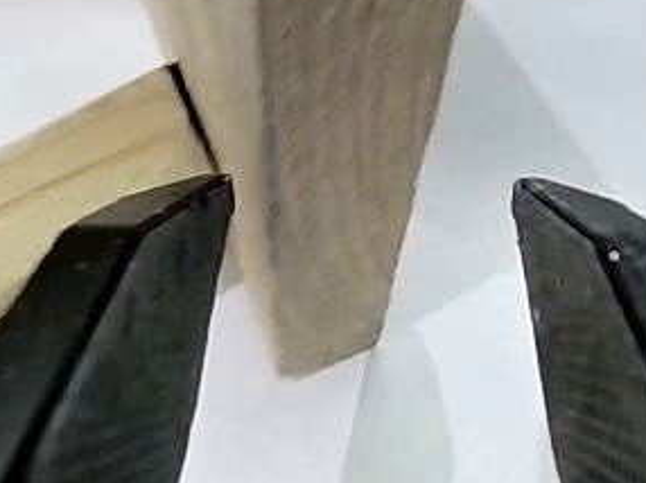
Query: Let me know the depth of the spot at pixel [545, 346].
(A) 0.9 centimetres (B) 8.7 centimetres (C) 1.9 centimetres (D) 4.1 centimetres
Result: (B) 8.7 centimetres
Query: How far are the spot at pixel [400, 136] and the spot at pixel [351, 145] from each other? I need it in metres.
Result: 0.007 metres
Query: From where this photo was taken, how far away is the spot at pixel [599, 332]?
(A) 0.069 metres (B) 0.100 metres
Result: (A) 0.069 metres
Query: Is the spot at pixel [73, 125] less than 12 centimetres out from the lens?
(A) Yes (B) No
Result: (B) No
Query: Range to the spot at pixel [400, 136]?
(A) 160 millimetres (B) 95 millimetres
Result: (B) 95 millimetres
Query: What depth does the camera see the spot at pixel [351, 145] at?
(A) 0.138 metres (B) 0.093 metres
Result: (B) 0.093 metres
